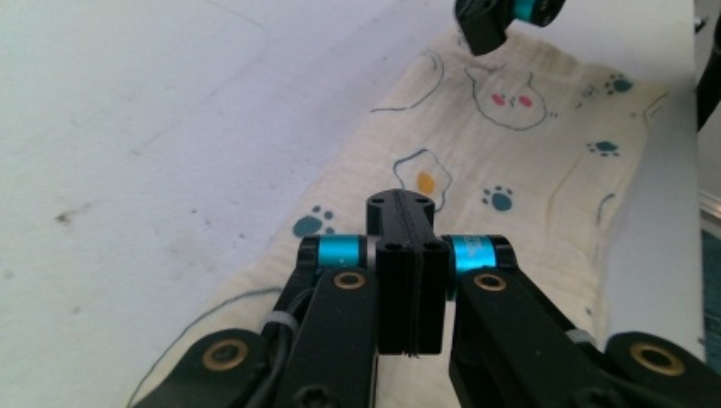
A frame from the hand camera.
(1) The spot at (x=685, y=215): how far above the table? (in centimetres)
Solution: 0.0 centimetres.
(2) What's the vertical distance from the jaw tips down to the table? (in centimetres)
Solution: 4.9 centimetres.
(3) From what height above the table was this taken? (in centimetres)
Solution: 14.5 centimetres.
